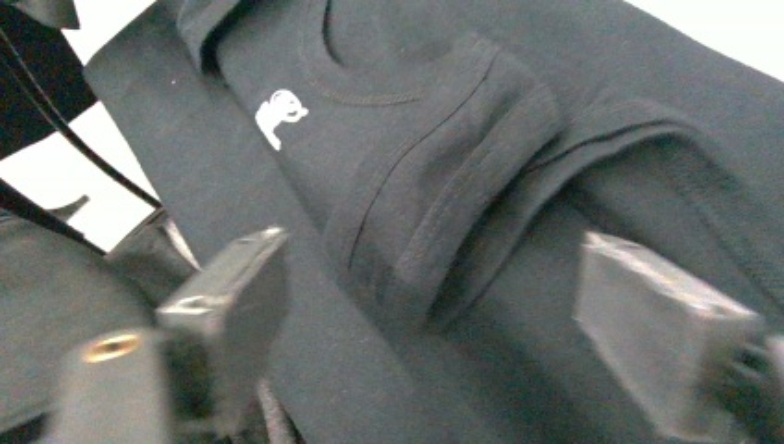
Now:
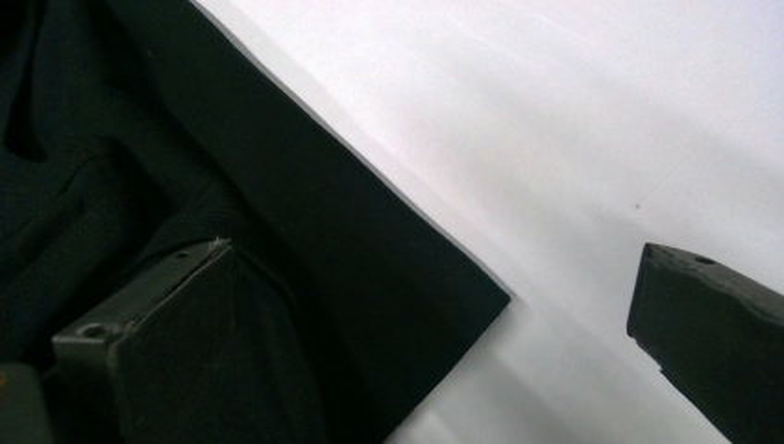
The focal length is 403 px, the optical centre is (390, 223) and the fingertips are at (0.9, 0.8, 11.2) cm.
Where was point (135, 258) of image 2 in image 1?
[558, 149]
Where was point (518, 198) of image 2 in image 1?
out of view
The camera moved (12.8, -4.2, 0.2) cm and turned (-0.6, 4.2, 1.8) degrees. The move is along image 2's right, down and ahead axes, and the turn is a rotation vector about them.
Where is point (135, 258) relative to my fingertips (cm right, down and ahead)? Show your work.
Match in image 1: (558, 149)
Lens distortion: small
Without the rotation = (558, 149) rotated by (0.6, -4.2, -1.8) degrees = (522, 142)
Parallax in x = 522 − 135 = 387 px
Pixels from centre = 522 − 390 = 132 px
Depth = (focal length × move right − pixels from centre × move ahead) ÷ parallax = (403 × 12.8 − 132 × 0.2) ÷ 387 = (5158.4 − 26.4) ÷ 387 = 5132 ÷ 387 = 13.3 cm
Right of the camera = (x − centre x) × depth ÷ focal length = (135 − 390) × 13.3 ÷ 403 = -8.4 cm
Down from the camera = (y − centre y) × depth ÷ focal length = (258 − 223) × 13.3 ÷ 403 = 1.2 cm
From the fingertips = (right, down, depth) − fingertips = (-8.4, 1.2, 13.3) − (0.9, 0.8, 11.2) = (-9.3, 0.4, 2.1) cm
Between the fingers? no
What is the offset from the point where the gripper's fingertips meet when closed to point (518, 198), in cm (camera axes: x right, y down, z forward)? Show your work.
Match in image 1: out of view, so can't triangulate
Depth ≈ 13.8 cm
Right of the camera = (x − centre x) × depth ÷ focal length = (518 − 390) × 13.8 ÷ 403 = 4.4 cm
Down from the camera = (y − centre y) × depth ÷ focal length = (198 − 223) × 13.8 ÷ 403 = -0.9 cm
From the fingertips = (right, down, depth) − fingertips = (4.4, -0.9, 13.8) − (0.9, 0.8, 11.2) = (3.5, -1.7, 2.6) cm
Between the fingers? no
